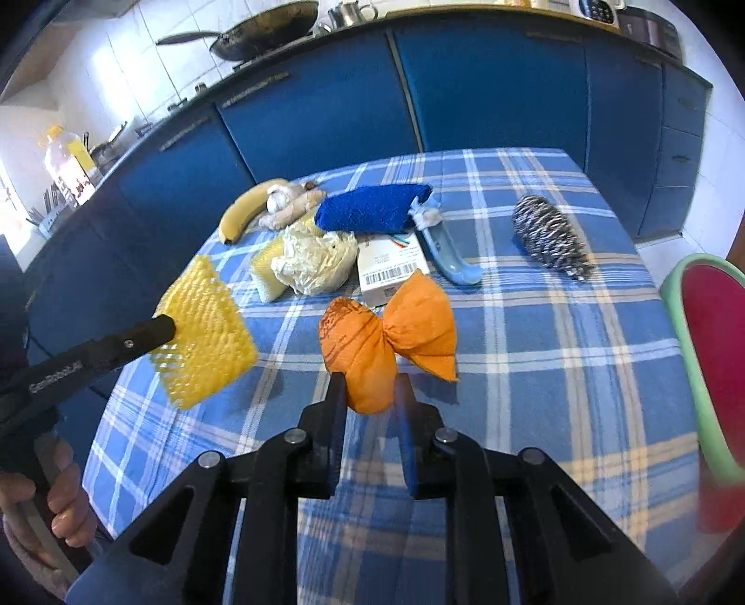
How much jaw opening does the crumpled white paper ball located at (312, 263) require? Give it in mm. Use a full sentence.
In reality, the crumpled white paper ball located at (312, 263) is 51 mm wide.
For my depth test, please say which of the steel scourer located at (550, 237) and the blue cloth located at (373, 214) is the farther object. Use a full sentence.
Of the two, the steel scourer located at (550, 237) and the blue cloth located at (373, 214), the farther is the blue cloth.
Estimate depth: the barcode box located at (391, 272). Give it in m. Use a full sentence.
The estimated depth of the barcode box located at (391, 272) from the camera is 0.199 m.
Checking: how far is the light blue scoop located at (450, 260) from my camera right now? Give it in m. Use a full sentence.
In this image, the depth of the light blue scoop located at (450, 260) is roughly 0.198 m.
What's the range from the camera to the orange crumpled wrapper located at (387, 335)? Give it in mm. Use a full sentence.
From where the picture was taken, the orange crumpled wrapper located at (387, 335) is about 125 mm away.
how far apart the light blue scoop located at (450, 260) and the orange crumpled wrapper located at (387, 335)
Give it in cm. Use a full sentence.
The 3D distance between the light blue scoop located at (450, 260) and the orange crumpled wrapper located at (387, 335) comes to 10.0 cm.
